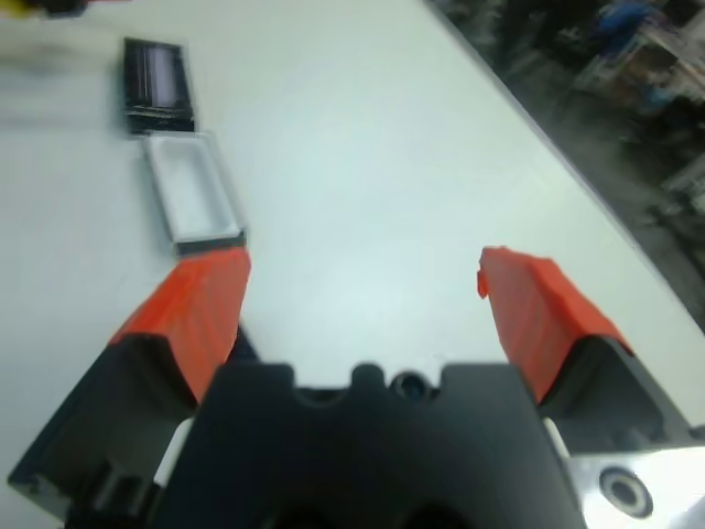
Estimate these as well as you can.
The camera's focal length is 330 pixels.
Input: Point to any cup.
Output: Not visible
